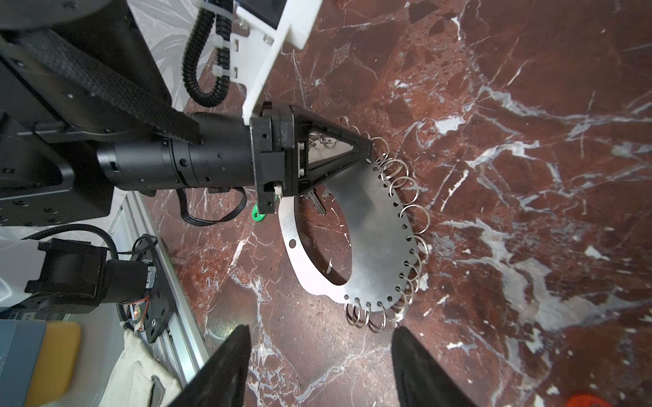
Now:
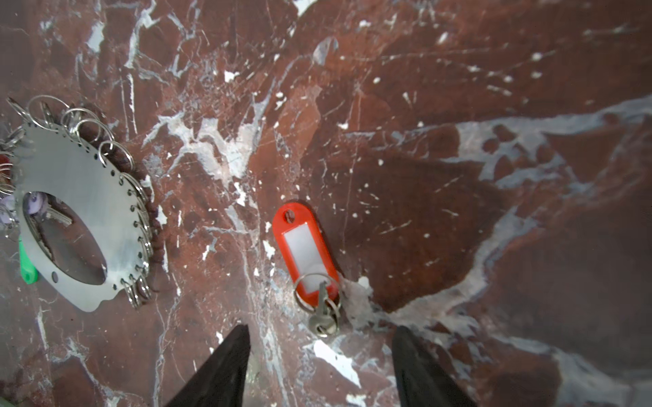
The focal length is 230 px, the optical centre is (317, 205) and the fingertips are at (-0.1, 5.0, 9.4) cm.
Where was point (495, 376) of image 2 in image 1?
out of view
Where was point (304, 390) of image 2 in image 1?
out of view
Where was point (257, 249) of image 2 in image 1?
[524, 395]
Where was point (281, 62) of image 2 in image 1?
out of view
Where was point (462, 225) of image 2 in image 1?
out of view
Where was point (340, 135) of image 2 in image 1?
out of view
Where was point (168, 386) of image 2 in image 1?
[333, 395]
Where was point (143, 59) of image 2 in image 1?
[491, 171]
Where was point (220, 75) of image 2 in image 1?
[581, 243]
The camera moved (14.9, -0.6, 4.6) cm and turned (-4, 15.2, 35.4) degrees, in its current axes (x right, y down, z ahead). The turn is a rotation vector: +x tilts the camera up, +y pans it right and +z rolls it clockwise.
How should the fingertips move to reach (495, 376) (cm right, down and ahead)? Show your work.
Match in image 1: out of view, so can't triangulate
Estimated depth ≈ 8.8 cm
Right of the camera ≈ 6.9 cm
Down from the camera ≈ 6.2 cm
From the fingertips = (right, down, depth) - fingertips = (6.9, 6.2, 8.8) - (-0.1, 5.0, 9.4) = (7.0, 1.2, -0.6) cm
Is that point where the fingertips would close? no
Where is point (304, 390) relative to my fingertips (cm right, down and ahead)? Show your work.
Match in image 1: out of view, so can't triangulate
Estimated depth ≈ 12.2 cm
Right of the camera ≈ -0.7 cm
Down from the camera ≈ 9.2 cm
From the fingertips = (right, down, depth) - fingertips = (-0.7, 9.2, 12.2) - (-0.1, 5.0, 9.4) = (-0.6, 4.2, 2.8) cm
Is that point where the fingertips would close? no
